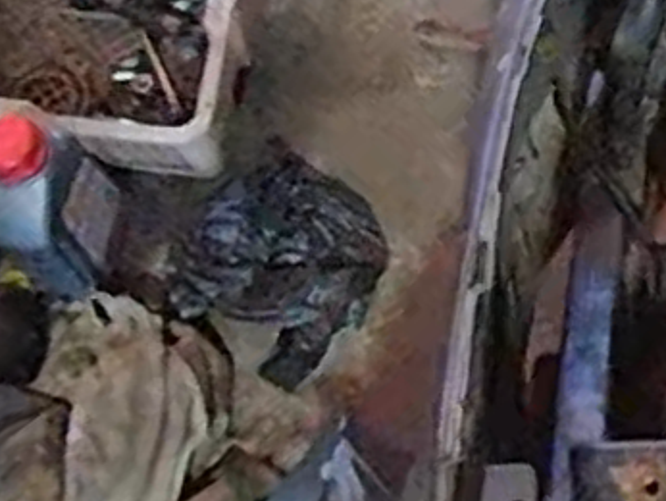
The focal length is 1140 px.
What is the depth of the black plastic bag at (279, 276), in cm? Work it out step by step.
Opposite edges: (304, 158), (184, 317)
Real size ≈ 17.1 cm
Apparent size = √((304 - 184)² + (317 - 158)²) = 199 px
Distance from the camera = focal length · real size / apparent size = 1140 · 17.1 / 199 = 98.0 cm
